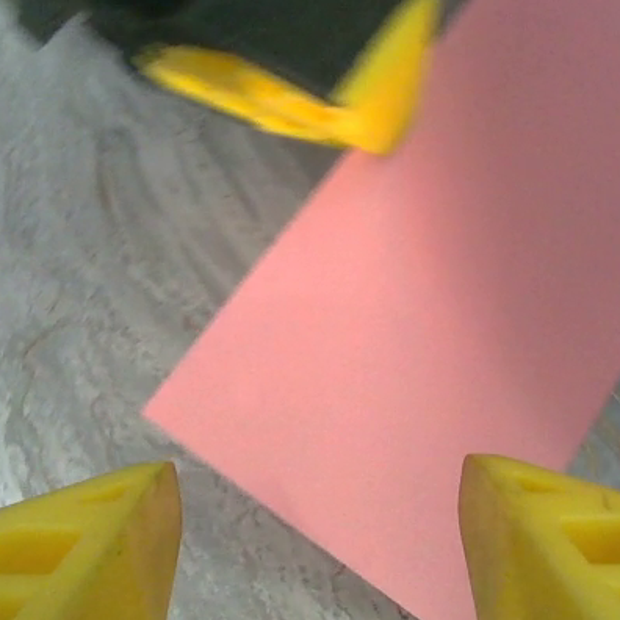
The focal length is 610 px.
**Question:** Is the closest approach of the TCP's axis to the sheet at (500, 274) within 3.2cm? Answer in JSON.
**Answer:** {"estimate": false}

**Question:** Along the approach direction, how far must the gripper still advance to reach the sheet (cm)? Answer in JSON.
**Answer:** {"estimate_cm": 8.8}

